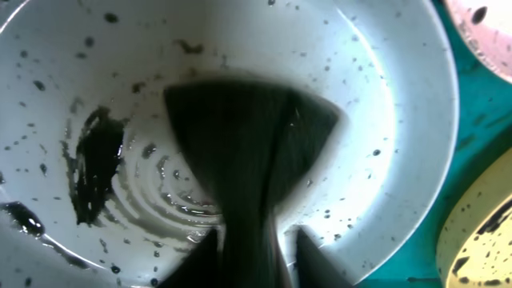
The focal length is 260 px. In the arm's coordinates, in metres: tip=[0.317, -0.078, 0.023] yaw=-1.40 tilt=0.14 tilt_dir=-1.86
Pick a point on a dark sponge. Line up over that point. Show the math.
Dark sponge: pixel (248, 144)
Where the gripper would land: (254, 236)
Gap right in the image ~ 0.000 m
Gap up in the image ~ 0.033 m
Image right, in the arm's axes = (cos(yaw), sin(yaw)) = (cos(-1.40), sin(-1.40)) = (0.170, -0.985)
Image up, in the arm's axes = (-sin(yaw), cos(yaw)) = (0.985, 0.170)
Move = gap right * image right + gap up * image up = 0.000 * (0.170, -0.985) + 0.033 * (0.985, 0.170) = (0.033, 0.006) m
New position = tip + move = (0.317, -0.078) + (0.033, 0.006) = (0.350, -0.072) m
Length of the move = sqrt(0.033**2 + 0.006**2) = 0.034 m
Lined up already (within 0.02 m)? 0.034 >= 0.02, so no
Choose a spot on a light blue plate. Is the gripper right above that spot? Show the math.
Light blue plate: pixel (384, 120)
Where the gripper would land: (254, 236)
Gap right in the image ~ 0.057 m
Gap up in the image ~ 0.033 m
Image right, in the arm's axes = (cos(yaw), sin(yaw)) = (cos(-1.40), sin(-1.40)) = (0.170, -0.985)
Image up, in the arm's axes = (-sin(yaw), cos(yaw)) = (0.985, 0.170)
Move = gap right * image right + gap up * image up = 0.057 * (0.170, -0.985) + 0.033 * (0.985, 0.170) = (0.042, -0.051) m
New position = tip + move = (0.317, -0.078) + (0.042, -0.051) = (0.359, -0.129) m
Length of the move = sqrt(0.042**2 + (-0.051)**2) = 0.066 m
Lined up (within 0.02 m)? 0.066 >= 0.02, so no
